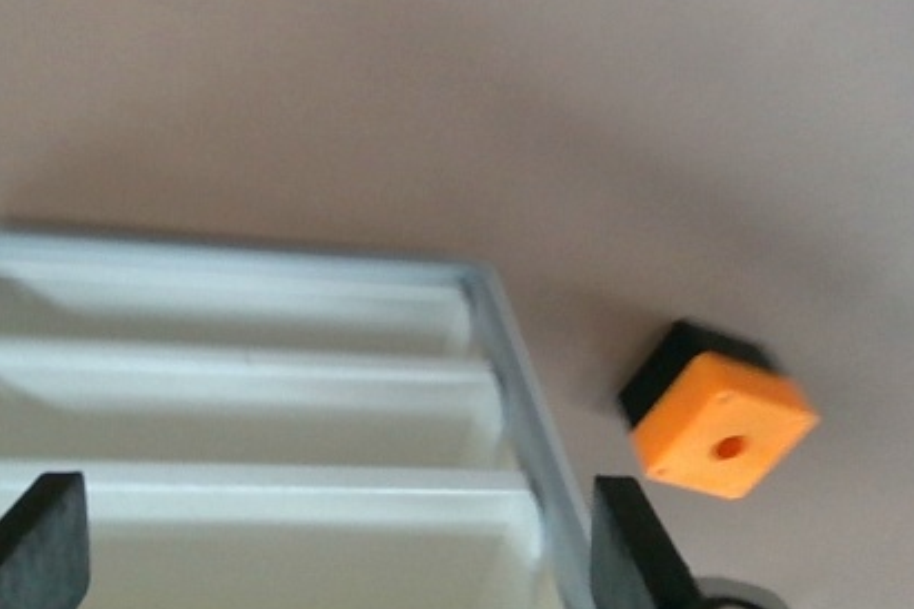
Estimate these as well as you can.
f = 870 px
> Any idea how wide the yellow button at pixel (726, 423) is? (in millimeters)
89 millimeters.
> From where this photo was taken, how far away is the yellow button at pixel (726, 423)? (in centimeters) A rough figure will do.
49 centimeters.
